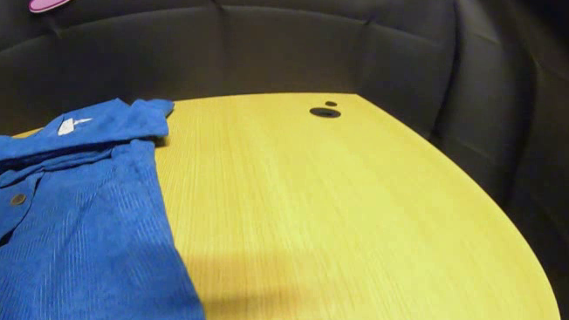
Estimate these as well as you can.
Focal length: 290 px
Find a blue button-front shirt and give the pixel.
[45, 266]
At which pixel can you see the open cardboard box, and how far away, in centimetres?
I don't see the open cardboard box anywhere in the frame.
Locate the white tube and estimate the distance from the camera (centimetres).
I can't spot any white tube.
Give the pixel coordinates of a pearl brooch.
This image doesn't seem to have a pearl brooch in it.
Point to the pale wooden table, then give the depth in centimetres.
[361, 231], 23.2 centimetres
